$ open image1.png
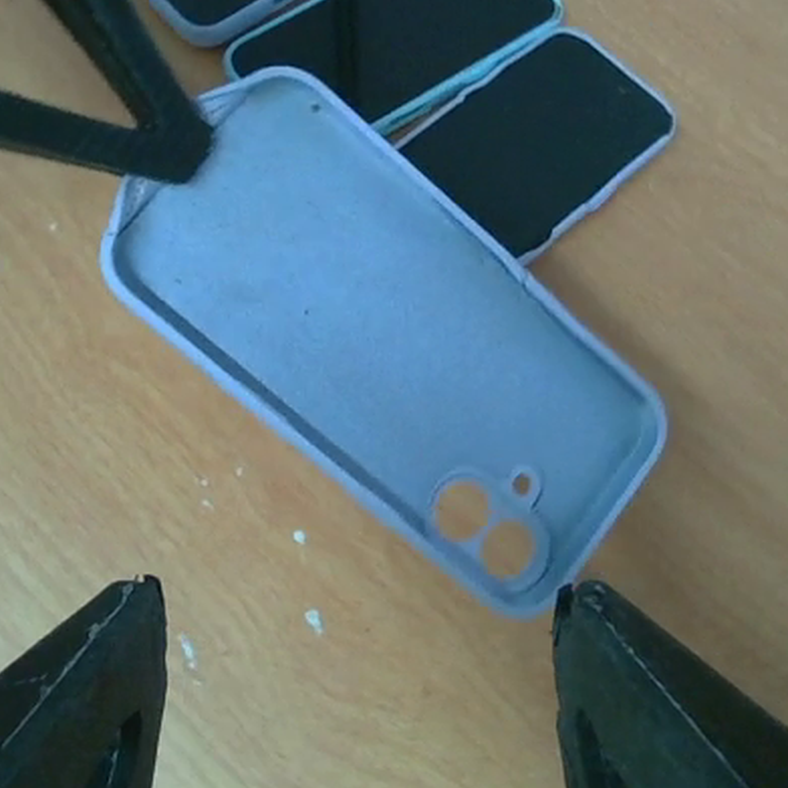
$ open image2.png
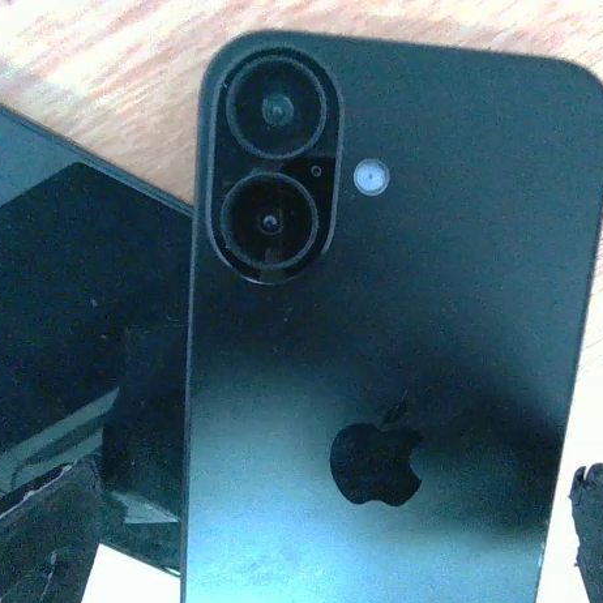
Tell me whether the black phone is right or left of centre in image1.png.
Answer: Right.
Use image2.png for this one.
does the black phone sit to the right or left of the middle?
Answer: Right.
